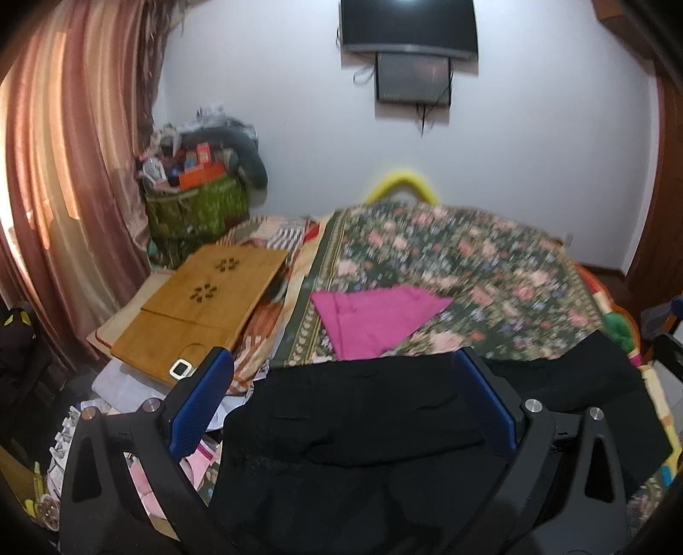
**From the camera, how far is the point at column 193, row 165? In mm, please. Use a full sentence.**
The point at column 193, row 165 lies at roughly 1223 mm from the camera.

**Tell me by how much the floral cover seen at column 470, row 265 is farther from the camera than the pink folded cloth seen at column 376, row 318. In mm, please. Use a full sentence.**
The floral cover seen at column 470, row 265 sits deeper in the scene than the pink folded cloth seen at column 376, row 318, by 138 mm.

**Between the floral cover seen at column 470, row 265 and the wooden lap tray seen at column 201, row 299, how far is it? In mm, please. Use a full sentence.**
Measured in 3D, the distance from the wooden lap tray seen at column 201, row 299 to the floral cover seen at column 470, row 265 is 712 mm.

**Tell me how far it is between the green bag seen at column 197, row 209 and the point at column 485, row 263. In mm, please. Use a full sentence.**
The straight-line distance between the green bag seen at column 197, row 209 and the point at column 485, row 263 is 1391 mm.

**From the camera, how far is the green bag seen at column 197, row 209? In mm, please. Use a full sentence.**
The green bag seen at column 197, row 209 sits 1266 mm from the camera.

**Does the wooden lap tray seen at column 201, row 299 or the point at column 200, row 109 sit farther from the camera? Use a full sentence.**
In terms of distance to the camera, between the wooden lap tray seen at column 201, row 299 and the point at column 200, row 109 the larger belongs to the point at column 200, row 109.

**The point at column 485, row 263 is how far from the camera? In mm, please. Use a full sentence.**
Measured from the camera, the point at column 485, row 263 is 641 mm away.

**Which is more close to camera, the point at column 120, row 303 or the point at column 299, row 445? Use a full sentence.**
Of the two, the point at column 120, row 303 and the point at column 299, row 445, the one nearest the camera is the point at column 299, row 445.

